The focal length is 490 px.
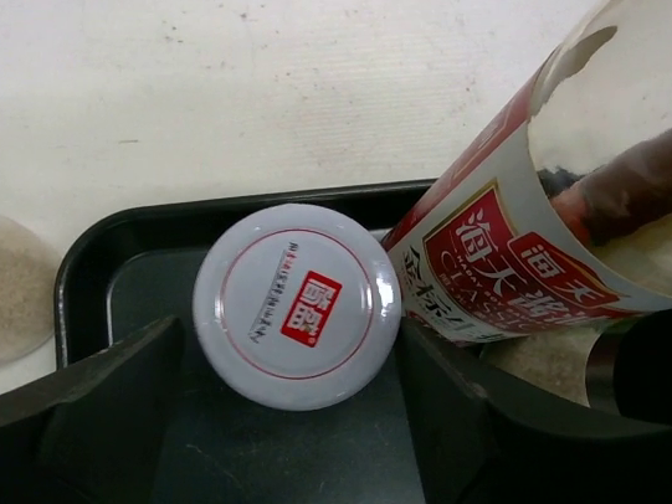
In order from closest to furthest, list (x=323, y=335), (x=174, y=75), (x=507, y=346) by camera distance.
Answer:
(x=323, y=335)
(x=507, y=346)
(x=174, y=75)

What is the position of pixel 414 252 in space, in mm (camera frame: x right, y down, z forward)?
(26, 0, 168)

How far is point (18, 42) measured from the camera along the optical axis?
9.83 inches

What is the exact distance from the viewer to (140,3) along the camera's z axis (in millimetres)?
268

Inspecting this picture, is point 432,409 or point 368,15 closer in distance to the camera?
point 432,409

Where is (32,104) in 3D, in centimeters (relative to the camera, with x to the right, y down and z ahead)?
(-15.7, -7.6, 24.2)

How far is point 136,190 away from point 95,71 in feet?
0.237

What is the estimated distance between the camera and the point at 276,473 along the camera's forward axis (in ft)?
0.708

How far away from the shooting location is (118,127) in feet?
0.809

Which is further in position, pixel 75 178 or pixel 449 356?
pixel 75 178

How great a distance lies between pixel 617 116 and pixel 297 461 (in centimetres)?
19.0

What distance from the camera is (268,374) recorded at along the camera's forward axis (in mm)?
134

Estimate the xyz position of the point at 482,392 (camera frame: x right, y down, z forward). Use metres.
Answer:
(0.026, 0.025, 0.087)

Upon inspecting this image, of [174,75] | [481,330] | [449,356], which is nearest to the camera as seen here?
[449,356]

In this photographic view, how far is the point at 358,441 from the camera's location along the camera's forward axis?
0.742ft

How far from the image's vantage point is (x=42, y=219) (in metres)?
0.228

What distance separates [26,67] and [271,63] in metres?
0.129

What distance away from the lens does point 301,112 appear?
0.267 metres

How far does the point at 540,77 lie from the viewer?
10.6 cm

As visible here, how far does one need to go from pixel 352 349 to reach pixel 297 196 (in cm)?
10.5

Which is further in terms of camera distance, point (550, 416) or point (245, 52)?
point (245, 52)

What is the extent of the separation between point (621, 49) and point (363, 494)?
202 mm

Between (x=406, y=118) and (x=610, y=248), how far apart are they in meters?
0.198
